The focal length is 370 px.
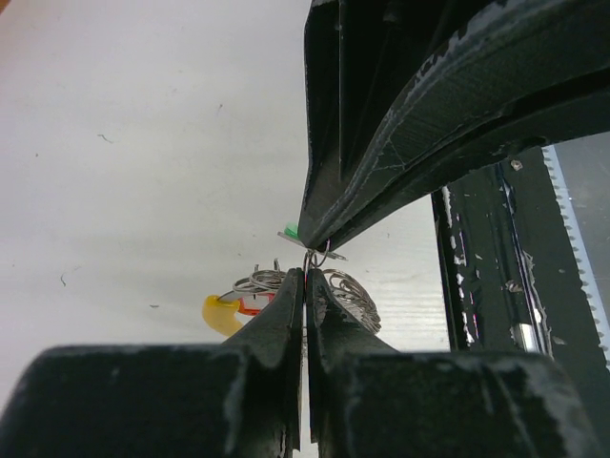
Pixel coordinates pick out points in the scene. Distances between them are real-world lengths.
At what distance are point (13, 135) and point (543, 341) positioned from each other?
491 mm

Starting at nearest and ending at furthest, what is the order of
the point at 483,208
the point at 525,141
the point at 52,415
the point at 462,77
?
the point at 52,415 → the point at 462,77 → the point at 525,141 → the point at 483,208

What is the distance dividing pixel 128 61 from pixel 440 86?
0.409 meters

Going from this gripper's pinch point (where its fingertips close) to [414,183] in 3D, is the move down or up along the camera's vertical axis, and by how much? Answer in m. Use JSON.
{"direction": "up", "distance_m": 0.031}

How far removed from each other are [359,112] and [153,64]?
357mm

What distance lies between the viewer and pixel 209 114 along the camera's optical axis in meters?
0.363

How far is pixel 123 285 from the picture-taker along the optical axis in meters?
0.288

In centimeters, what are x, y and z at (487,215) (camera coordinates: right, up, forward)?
(16.4, 1.2, 34.3)

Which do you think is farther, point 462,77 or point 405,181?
point 405,181

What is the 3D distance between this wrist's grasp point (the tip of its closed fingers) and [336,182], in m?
0.049

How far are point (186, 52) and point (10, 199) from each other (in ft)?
0.719

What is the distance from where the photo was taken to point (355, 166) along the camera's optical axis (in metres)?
0.105

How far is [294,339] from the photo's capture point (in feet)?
0.270

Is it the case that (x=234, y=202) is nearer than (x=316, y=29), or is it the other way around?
(x=316, y=29)

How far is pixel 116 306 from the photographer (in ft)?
0.922

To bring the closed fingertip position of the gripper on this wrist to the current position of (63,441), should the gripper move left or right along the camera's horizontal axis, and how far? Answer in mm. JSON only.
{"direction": "left", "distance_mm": 17}

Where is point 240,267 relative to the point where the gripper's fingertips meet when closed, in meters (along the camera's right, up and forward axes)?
(-0.055, -0.013, 0.153)

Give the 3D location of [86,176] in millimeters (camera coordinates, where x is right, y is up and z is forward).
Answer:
(-197, 45, 323)

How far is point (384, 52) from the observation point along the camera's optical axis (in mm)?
97

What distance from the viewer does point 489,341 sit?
29.6cm

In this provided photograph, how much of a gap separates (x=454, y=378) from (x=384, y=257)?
29.3 cm

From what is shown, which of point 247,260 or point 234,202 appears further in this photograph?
point 234,202

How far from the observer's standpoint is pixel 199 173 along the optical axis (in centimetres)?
33.5

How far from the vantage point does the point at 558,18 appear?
45 millimetres

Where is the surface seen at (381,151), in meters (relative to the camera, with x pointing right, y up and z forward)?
(0.016, 0.018, 0.085)

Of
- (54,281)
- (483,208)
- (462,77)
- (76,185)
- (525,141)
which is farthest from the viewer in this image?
(483,208)

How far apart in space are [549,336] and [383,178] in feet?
0.942
